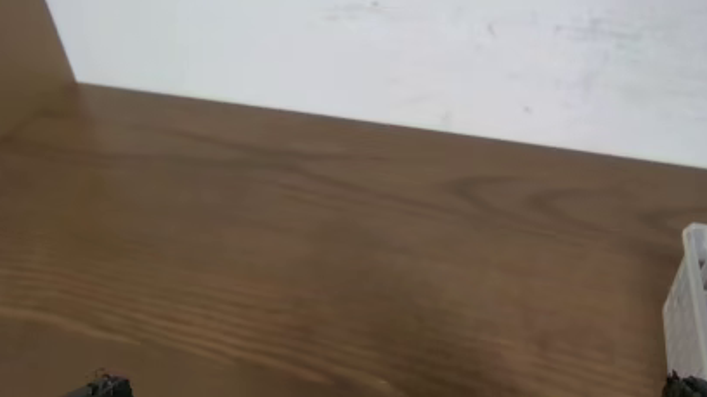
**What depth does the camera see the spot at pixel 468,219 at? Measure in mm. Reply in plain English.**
It's 551 millimetres away.

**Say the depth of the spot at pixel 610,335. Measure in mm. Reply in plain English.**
About 443 millimetres from the camera.

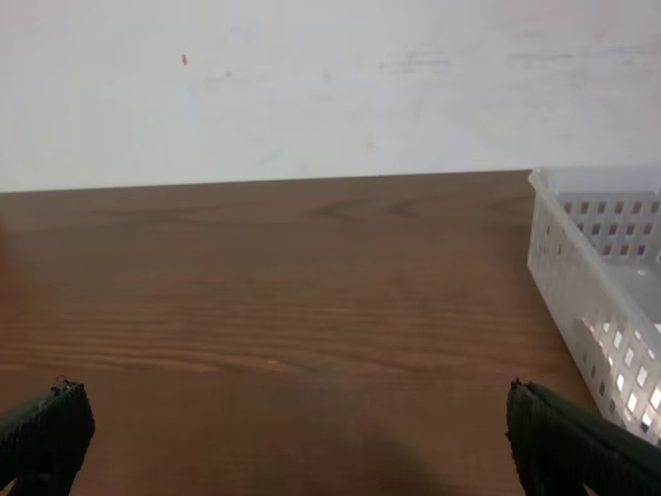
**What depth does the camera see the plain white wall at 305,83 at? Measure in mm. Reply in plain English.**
It's 553 millimetres away.

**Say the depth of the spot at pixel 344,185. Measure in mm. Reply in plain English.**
About 596 millimetres from the camera.

